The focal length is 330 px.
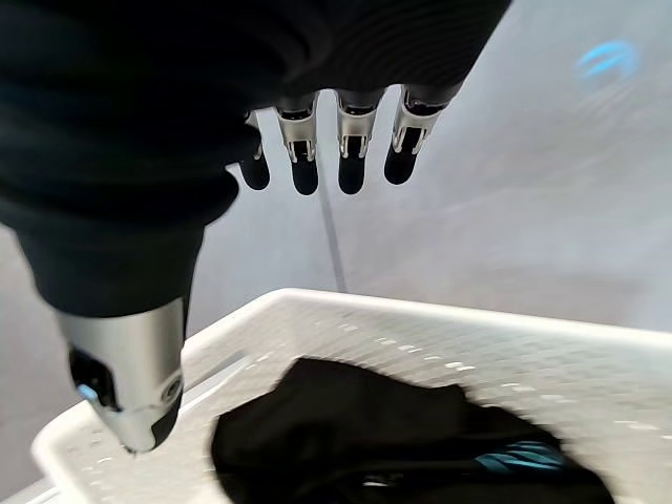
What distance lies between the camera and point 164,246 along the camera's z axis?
0.200 feet

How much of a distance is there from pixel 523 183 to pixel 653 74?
0.445 feet

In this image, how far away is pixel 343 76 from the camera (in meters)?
0.08

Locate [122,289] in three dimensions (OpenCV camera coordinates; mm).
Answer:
(-36, 4, 61)

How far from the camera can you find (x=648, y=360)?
0.23m

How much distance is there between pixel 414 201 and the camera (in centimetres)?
47.0

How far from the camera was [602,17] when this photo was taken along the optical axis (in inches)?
11.82

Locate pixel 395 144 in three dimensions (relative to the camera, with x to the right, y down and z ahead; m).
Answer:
(0.040, -0.064, 0.173)

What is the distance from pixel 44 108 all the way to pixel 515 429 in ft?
1.13

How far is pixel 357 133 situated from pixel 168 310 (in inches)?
5.01

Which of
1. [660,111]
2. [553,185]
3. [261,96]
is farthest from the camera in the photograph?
[553,185]

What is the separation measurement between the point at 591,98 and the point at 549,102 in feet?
0.12

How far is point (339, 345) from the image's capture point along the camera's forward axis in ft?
1.27

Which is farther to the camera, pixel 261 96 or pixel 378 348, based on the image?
pixel 378 348

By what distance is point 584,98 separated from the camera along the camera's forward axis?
32.6cm

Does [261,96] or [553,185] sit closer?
[261,96]

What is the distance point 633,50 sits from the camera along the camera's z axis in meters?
0.29

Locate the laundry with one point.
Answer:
[410,442]
